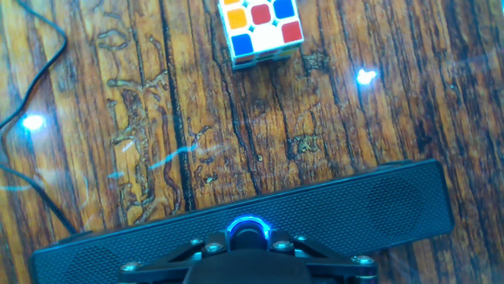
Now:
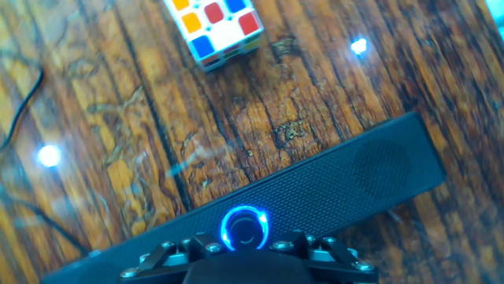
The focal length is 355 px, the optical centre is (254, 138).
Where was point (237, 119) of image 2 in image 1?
[254, 122]
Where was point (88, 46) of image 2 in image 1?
[123, 19]
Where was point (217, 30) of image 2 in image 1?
[259, 32]
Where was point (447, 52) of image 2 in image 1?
[468, 100]
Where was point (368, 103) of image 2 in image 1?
[384, 132]
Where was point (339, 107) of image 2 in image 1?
[356, 130]
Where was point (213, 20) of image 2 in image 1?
[257, 21]
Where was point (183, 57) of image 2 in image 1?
[214, 50]
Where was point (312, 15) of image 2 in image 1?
[348, 37]
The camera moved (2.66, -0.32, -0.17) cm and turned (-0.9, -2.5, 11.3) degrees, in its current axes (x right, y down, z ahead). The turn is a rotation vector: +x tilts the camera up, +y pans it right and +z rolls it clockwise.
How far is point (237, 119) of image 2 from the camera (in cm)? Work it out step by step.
Match in image 1: (254, 122)
Lens distortion: small
Corrected for the turn = (254, 122) rotated by (0.9, 2.5, -11.3) degrees = (266, 115)
Shift in x = 266 - 237 = 29 px
Pixels from centre = 266 - 254 = 12 px
Depth = (focal length * move right - pixels from centre * move ahead) / shift = (355 * 2.66 - 12 * (-0.17)) / 29 = (944.3 - (-2.04)) / 29 = 946.34 / 29 = 32.6 cm
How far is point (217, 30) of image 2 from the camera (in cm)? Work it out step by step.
Match in image 1: (259, 32)
Lens distortion: small
Corrected for the turn = (259, 32) rotated by (0.9, 2.5, -11.3) degrees = (253, 25)
Shift in x = 253 - 217 = 36 px
Pixels from centre = 253 - 254 = -1 px
Depth = (focal length * move right - pixels from centre * move ahead) / shift = (355 * 2.66 - (-1) * (-0.17)) / 36 = (944.3 - 0.17) / 36 = 944.13 / 36 = 26.2 cm
